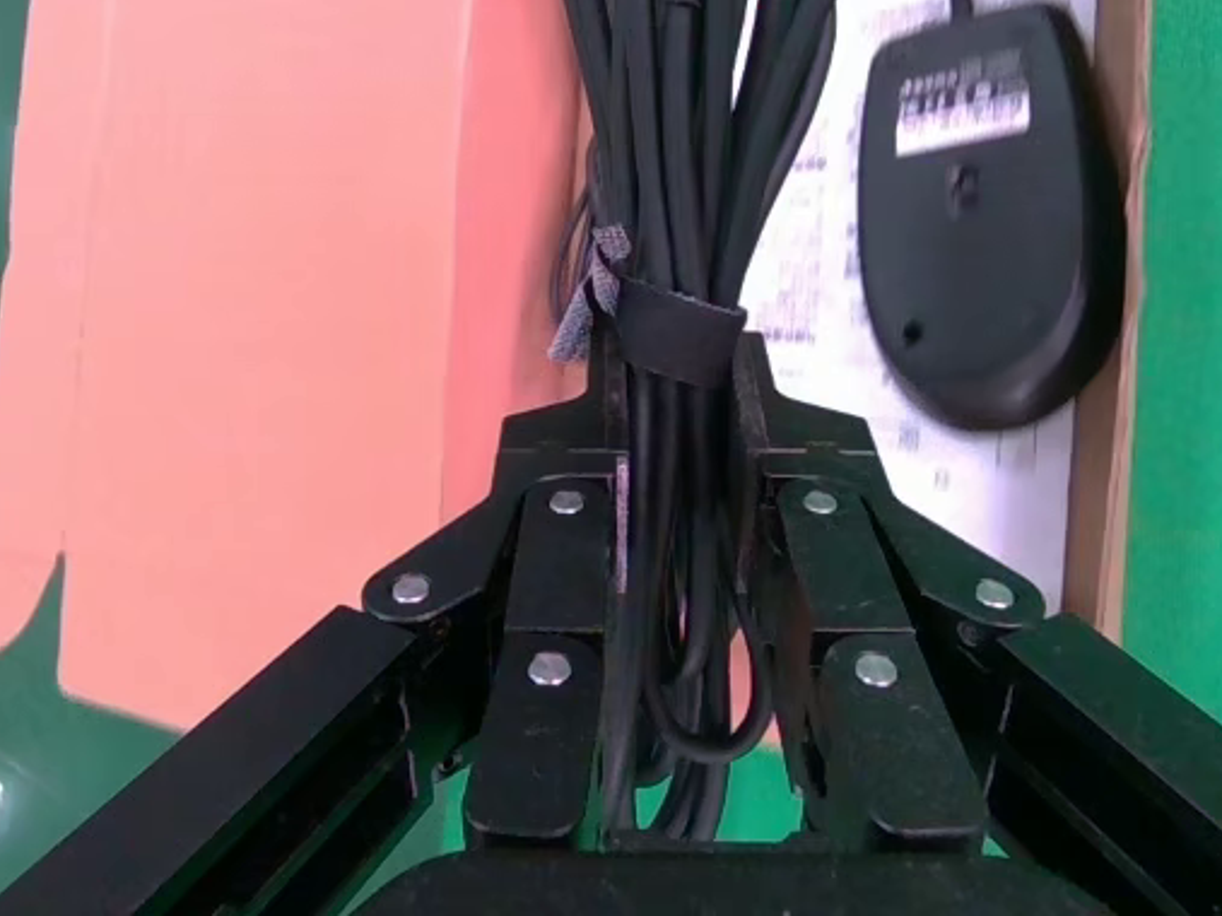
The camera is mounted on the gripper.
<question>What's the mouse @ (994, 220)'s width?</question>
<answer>57 millimetres</answer>
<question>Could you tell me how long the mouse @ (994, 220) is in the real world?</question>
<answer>92 millimetres</answer>
